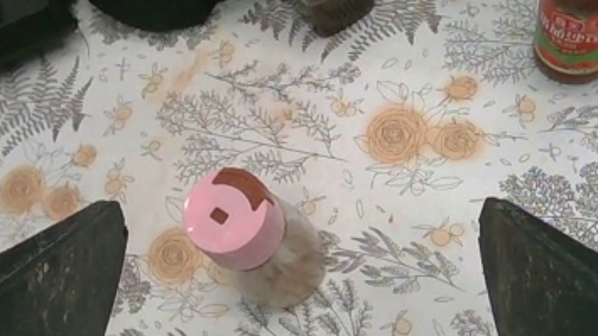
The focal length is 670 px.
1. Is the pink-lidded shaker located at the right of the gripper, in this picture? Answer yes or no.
no
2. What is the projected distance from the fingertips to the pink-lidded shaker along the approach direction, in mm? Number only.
92
